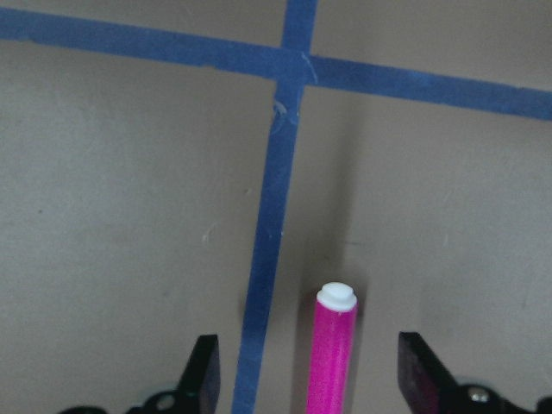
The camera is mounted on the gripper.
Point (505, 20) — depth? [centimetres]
Roughly 13.3 centimetres
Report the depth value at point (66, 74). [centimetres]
Roughly 13.6 centimetres
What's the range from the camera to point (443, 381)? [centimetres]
Roughly 11.6 centimetres
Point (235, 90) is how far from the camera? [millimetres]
Roughly 138 millimetres
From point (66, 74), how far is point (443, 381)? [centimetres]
Roughly 15.5 centimetres
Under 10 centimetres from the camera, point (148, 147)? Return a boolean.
False
